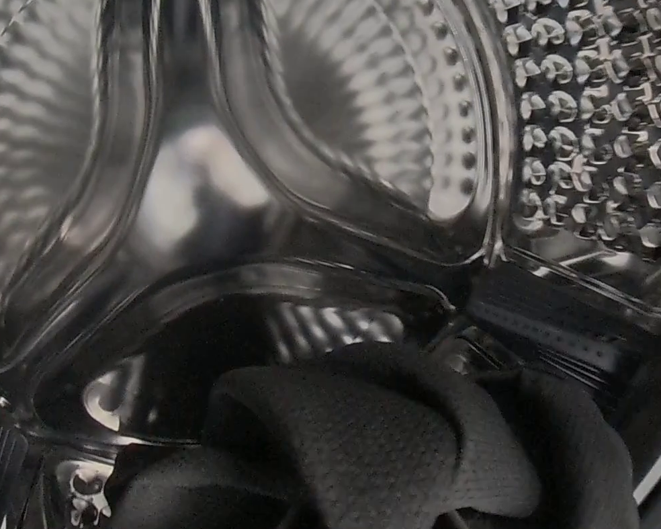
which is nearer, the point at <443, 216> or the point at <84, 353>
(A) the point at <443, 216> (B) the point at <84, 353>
B

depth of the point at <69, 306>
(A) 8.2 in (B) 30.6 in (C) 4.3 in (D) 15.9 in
A

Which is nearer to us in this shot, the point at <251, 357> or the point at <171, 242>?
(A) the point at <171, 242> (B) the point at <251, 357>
A

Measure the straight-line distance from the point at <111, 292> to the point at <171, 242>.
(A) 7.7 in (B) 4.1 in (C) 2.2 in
C

